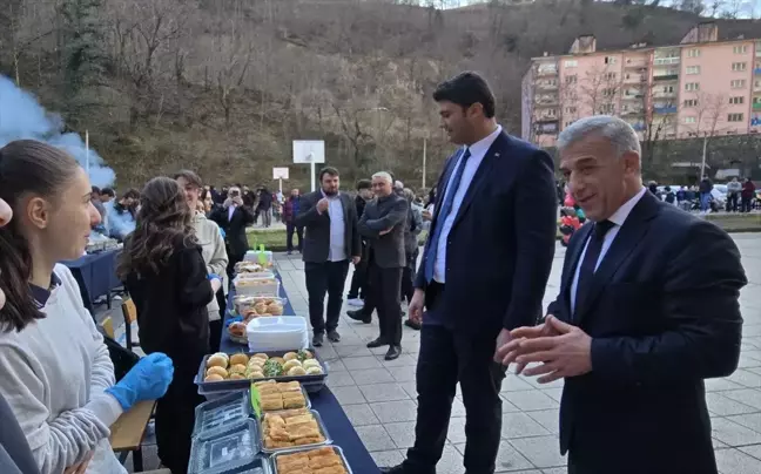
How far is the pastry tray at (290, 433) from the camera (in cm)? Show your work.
Edges: (259, 434), (323, 423)
Actual span ≈ 22.6 cm
Apparent span = √((323 − 259)² + (434 − 423)²) = 65 px
Focal length ≈ 510 px
Distance from the camera = focal length × actual span / apparent span = 510 × 22.6 / 65 = 177.3 cm
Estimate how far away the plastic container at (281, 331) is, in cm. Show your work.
Edges: (246, 334), (308, 331)
Actual span ≈ 33.0 cm
Apparent span = √((308 − 246)² + (334 − 331)²) = 62 px
Distance from the camera = focal length × actual span / apparent span = 510 × 33.0 / 62 = 271.5 cm
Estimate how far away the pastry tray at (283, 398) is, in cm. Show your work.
Edges: (258, 399), (305, 393)
Actual span ≈ 19.5 cm
Apparent span = √((305 − 258)² + (399 − 393)²) = 47 px
Distance from the camera = focal length × actual span / apparent span = 510 × 19.5 / 47 = 211.6 cm
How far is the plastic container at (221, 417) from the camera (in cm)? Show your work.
Edges: (194, 425), (250, 405)
Actual span ≈ 23.3 cm
Apparent span = √((250 − 194)² + (425 − 405)²) = 59 px
Distance from the camera = focal length × actual span / apparent span = 510 × 23.3 / 59 = 201.4 cm
